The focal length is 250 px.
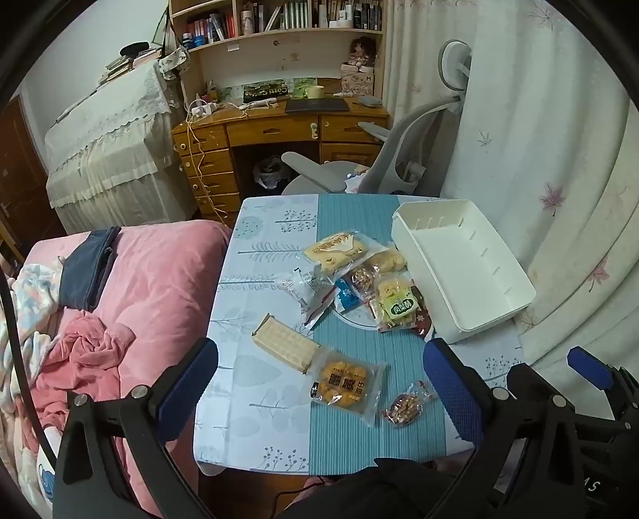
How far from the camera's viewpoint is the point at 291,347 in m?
0.41

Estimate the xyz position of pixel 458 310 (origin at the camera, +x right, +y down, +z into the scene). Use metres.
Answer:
(0.296, 0.083, 0.457)

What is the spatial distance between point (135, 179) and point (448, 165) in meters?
1.67

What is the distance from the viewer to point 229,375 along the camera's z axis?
0.39 meters

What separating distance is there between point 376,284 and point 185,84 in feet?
5.26

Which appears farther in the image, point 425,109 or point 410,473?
point 425,109

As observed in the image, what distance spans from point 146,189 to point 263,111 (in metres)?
0.89

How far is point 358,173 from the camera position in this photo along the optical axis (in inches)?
41.92

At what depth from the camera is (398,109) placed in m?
0.92

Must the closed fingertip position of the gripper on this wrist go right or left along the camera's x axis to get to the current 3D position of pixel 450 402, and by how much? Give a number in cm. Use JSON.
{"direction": "right", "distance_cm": 5.5}

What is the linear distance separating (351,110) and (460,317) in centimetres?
109.0

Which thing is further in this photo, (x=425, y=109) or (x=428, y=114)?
(x=428, y=114)

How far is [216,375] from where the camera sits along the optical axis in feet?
1.28

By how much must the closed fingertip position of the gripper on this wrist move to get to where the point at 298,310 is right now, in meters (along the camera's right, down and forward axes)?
(-0.038, 0.042, 0.340)

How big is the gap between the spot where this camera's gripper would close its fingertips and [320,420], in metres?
0.30

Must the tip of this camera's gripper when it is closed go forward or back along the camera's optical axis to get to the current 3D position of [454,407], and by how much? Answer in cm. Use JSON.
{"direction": "back", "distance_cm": 5.3}

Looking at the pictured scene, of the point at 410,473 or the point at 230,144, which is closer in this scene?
the point at 410,473

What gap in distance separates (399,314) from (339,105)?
43.87 inches

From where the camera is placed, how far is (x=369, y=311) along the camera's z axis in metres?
0.47

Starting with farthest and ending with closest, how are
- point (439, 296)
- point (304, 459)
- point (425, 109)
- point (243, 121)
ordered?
point (243, 121) → point (425, 109) → point (439, 296) → point (304, 459)

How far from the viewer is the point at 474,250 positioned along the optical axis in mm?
556

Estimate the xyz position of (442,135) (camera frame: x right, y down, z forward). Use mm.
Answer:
(465, -505, 734)

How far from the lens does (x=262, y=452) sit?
31.1cm

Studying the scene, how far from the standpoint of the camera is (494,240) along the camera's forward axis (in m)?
0.49

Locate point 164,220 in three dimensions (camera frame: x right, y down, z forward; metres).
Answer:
(-1.051, -0.343, 1.427)

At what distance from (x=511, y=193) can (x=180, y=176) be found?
169.0cm

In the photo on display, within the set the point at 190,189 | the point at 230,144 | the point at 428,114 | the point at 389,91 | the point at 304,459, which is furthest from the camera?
the point at 190,189
